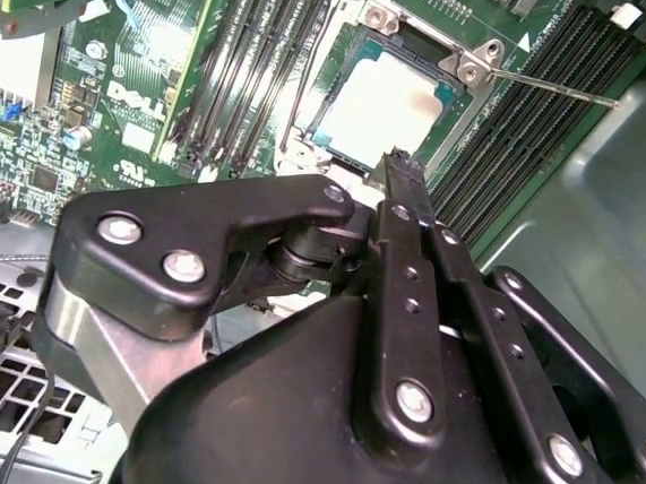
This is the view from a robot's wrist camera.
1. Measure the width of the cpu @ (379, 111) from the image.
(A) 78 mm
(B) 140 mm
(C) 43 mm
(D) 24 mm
(C) 43 mm
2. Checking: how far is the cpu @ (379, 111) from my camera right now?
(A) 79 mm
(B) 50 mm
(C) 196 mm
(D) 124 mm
(C) 196 mm
